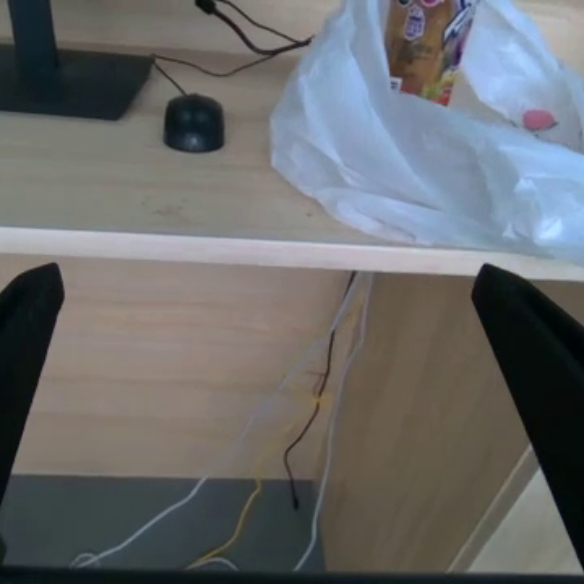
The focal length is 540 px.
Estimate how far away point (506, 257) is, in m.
0.33
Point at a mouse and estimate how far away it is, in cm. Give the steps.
Location: (195, 127)
Opposite edges: (164, 123), (223, 123)
Apparent span = 223 − 164 = 59 px
Physical span ≈ 4.8 cm
Depth = focal length × physical span ÷ apparent span = 540 × 4.8 ÷ 59 = 43.9 cm
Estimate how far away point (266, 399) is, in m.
1.08
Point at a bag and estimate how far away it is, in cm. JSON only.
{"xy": [433, 176], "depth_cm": 31.1}
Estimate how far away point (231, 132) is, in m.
0.48
